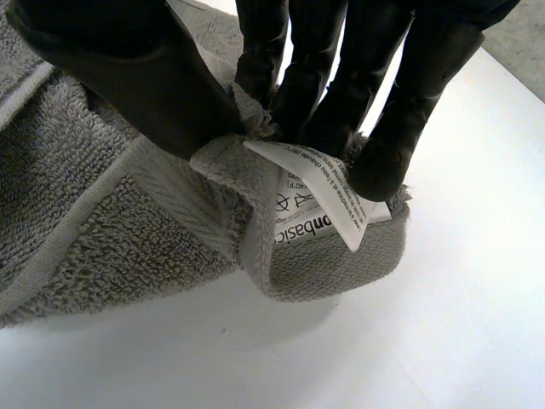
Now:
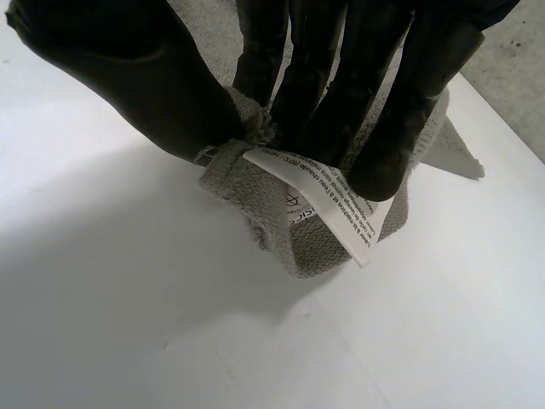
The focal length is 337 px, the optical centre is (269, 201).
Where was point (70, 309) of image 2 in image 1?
[153, 305]
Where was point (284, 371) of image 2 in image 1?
[319, 351]
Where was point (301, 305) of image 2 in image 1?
[331, 297]
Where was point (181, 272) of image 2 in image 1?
[232, 273]
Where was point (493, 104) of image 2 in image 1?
[531, 86]
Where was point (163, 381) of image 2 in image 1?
[224, 357]
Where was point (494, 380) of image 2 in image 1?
[517, 361]
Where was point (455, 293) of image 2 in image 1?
[478, 282]
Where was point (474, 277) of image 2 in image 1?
[499, 266]
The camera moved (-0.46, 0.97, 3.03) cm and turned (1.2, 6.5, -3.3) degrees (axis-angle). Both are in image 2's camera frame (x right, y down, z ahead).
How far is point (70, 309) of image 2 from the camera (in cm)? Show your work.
In image 1: (153, 305)
Lens distortion: small
Without the rotation = (153, 305) rotated by (-1.2, -6.5, 3.3) degrees = (101, 310)
Parallax in x = 101 - 70 = 31 px
Pixels from centre = 101 - 269 = -168 px
Depth = (focal length * move right - pixels from centre * move ahead) / parallax = (337 * (-0.46) - (-168) * 3.03) / 31 = (-155.02 - (-509.04)) / 31 = 354.02 / 31 = 11.4 cm
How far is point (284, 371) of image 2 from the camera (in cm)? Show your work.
In image 1: (319, 351)
Lens distortion: small
Without the rotation = (319, 351) rotated by (-1.2, -6.5, 3.3) degrees = (272, 360)
Parallax in x = 272 - 284 = -12 px
Pixels from centre = 272 - 269 = 3 px
Depth = (focal length * move right - pixels from centre * move ahead) / parallax = (337 * (-0.46) - 3 * 3.03) / (-12) = (-155.02 - 9.09) / (-12) = -164.11 / (-12) = 13.7 cm
